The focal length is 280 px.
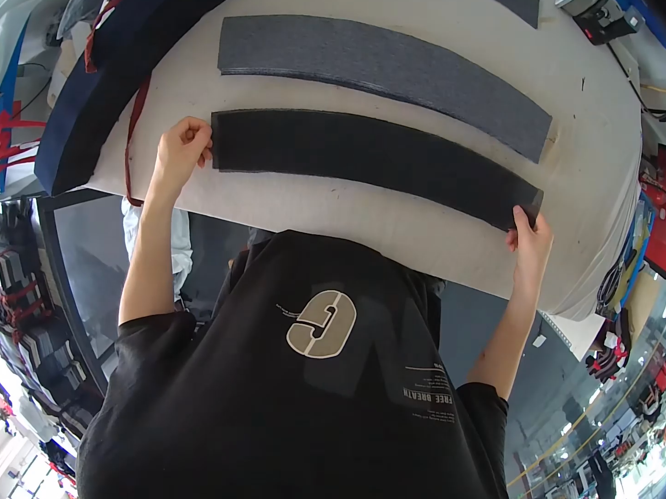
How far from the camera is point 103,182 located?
39.2 cm

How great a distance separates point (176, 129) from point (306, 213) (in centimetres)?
22.6

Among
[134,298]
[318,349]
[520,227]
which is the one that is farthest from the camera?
[520,227]

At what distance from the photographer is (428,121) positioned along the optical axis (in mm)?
353

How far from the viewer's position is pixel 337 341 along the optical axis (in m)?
0.26

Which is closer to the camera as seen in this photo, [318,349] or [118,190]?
[318,349]

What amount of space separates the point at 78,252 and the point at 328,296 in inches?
80.88

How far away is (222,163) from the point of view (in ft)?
1.21

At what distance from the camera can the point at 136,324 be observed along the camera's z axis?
0.923ft

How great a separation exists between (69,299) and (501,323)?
45.09 inches

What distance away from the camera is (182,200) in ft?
1.35

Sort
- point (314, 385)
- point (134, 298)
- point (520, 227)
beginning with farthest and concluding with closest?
point (520, 227) > point (134, 298) > point (314, 385)

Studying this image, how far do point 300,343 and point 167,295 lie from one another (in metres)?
0.21

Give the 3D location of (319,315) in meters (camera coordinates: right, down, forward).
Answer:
(-0.013, 0.067, 0.282)

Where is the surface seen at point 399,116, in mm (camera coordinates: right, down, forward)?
(96, -184, 355)

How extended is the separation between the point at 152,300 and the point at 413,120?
0.42m

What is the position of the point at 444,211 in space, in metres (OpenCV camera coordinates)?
(0.169, -0.058, 0.404)

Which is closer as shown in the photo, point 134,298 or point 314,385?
point 314,385

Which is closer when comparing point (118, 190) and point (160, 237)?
point (160, 237)

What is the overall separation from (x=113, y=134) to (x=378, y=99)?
450 millimetres

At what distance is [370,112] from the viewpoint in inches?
14.01

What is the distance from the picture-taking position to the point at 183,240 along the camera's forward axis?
3.898ft

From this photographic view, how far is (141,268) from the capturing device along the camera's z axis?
11.70 inches
